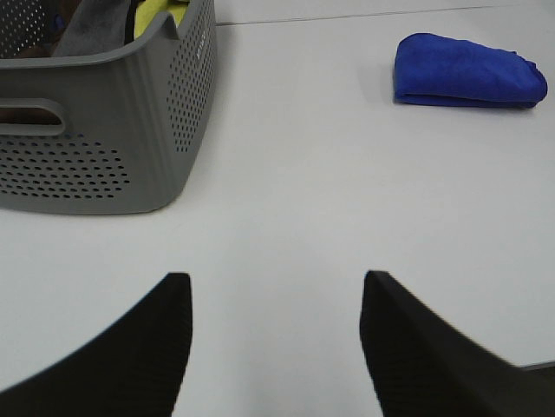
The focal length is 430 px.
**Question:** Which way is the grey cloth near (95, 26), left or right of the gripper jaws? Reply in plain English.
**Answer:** Compared with the jaws, the grey cloth near (95, 26) is off to the left.

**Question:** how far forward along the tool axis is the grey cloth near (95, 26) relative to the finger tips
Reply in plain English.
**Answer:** Moving straight along its axis, the tool tip reaches the level of the grey cloth near (95, 26) after 15.0 inches.

